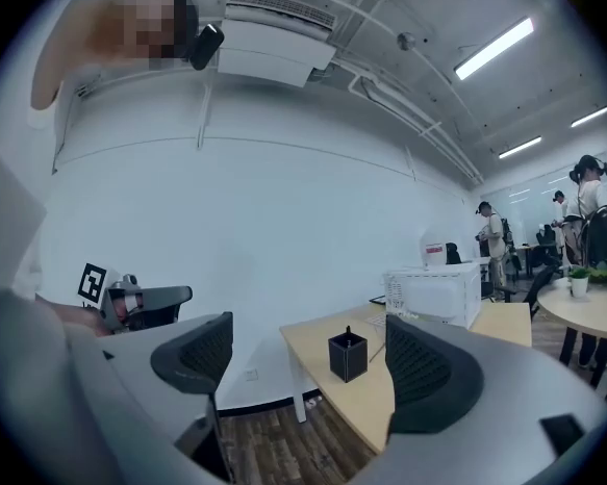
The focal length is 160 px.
closer one? the surface at x=313, y=181 / the surface at x=413, y=171
The surface at x=313, y=181.
What is the distance between the camera and the surface at x=348, y=185 in centimetres?
139.0 cm.
Does the photo show a pen holder? True or false?
True.
